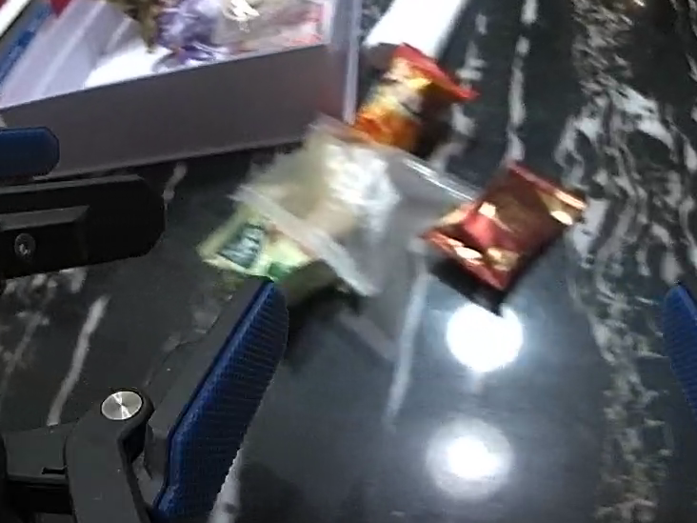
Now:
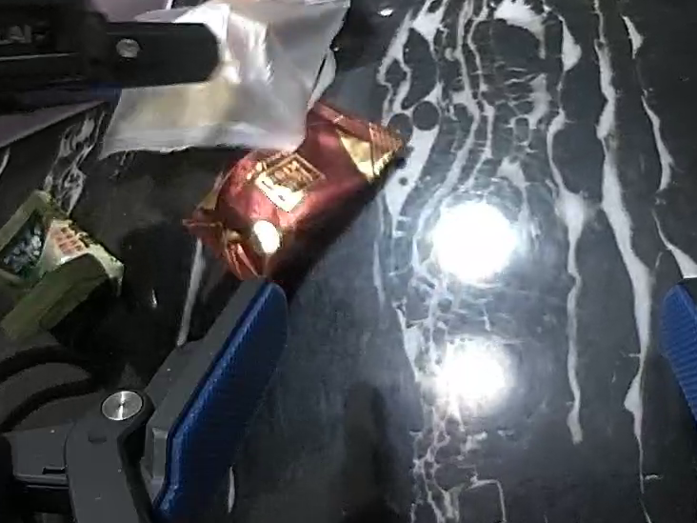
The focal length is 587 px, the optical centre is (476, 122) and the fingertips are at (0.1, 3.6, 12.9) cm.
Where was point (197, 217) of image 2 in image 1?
[433, 235]
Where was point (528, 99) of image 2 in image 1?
[667, 187]
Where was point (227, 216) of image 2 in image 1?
[466, 237]
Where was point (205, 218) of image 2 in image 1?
[441, 237]
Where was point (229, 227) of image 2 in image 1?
[468, 246]
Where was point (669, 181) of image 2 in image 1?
out of view
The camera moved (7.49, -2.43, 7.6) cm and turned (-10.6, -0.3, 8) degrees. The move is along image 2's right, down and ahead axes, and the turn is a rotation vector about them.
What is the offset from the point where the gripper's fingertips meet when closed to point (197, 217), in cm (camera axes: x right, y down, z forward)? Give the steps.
Match in image 1: (433, 235)
Lens distortion: too large to triangulate
Depth by eye ~ 16.7 cm
Right of the camera ~ -8.7 cm
Down from the camera ~ 3.0 cm
Offset = (right, down, depth) - fingertips = (-8.7, 3.0, 16.7) - (0.1, 3.6, 12.9) = (-8.8, -0.6, 3.8) cm
Between the fingers? no
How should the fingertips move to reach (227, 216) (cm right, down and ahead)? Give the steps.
Match in image 1: (466, 237)
Lens distortion: too large to triangulate
Depth by eye ~ 16.4 cm
Right of the camera ~ -7.5 cm
Down from the camera ~ 2.8 cm
Offset = (right, down, depth) - fingertips = (-7.5, 2.8, 16.4) - (0.1, 3.6, 12.9) = (-7.6, -0.8, 3.5) cm
Between the fingers? no
